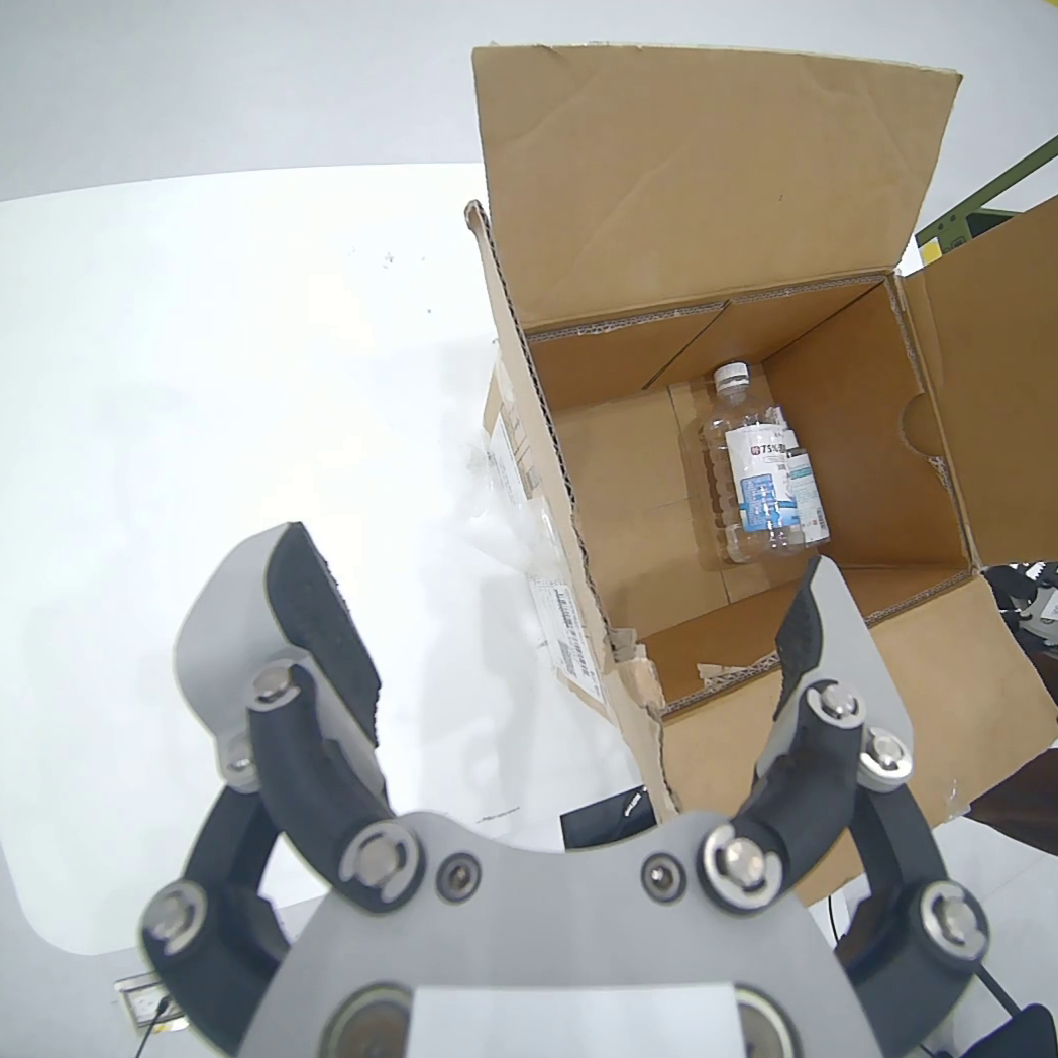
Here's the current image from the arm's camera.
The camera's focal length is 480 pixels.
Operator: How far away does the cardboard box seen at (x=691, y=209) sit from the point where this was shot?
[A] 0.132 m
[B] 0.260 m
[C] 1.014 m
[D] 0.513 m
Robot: B
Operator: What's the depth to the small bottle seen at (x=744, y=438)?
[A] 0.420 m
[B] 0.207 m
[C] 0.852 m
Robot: A
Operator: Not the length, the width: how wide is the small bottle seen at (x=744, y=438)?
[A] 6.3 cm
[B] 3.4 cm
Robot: A
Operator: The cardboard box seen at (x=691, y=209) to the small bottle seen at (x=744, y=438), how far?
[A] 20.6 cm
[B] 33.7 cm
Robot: A
